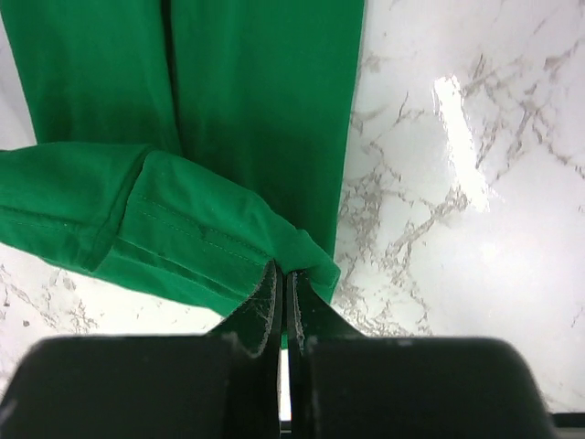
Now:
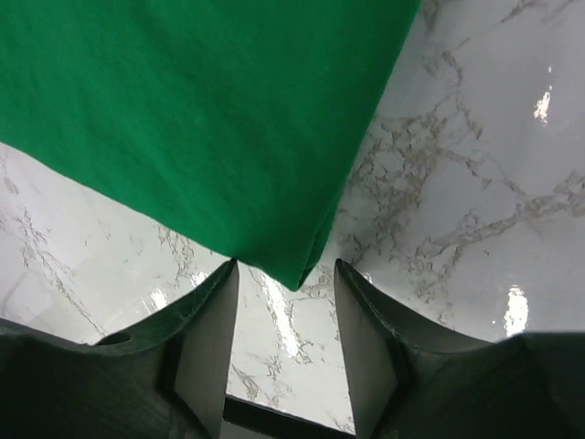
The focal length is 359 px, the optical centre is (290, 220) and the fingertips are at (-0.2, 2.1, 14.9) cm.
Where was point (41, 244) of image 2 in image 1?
[92, 329]
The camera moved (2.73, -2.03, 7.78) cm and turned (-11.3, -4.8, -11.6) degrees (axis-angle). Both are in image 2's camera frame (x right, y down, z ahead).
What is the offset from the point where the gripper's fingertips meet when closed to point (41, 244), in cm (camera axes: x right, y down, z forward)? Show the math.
Match in image 1: (92, 329)
Lens distortion: small
With the camera's turn undone = (92, 329) rotated by (11.3, 4.8, 11.6) degrees = (125, 217)
Parallax in x = 125 − 41 = 84 px
Pixels from centre = 125 − 290 = -165 px
Depth = (focal length × move right − pixels from centre × move ahead) / parallax = (359 × 2.73 − (-165) × 7.78) / 84 = (980.07 − (-1283.7)) / 84 = 2263.77 / 84 = 26.9 cm
Right of the camera ≈ -19.0 cm
Down from the camera ≈ 1.8 cm
Offset = (right, down, depth) − fingertips = (-19.0, 1.8, 26.9) − (-0.2, 2.1, 14.9) = (-18.8, -0.3, 12.0) cm
Would the fingertips close on that exact spot? no
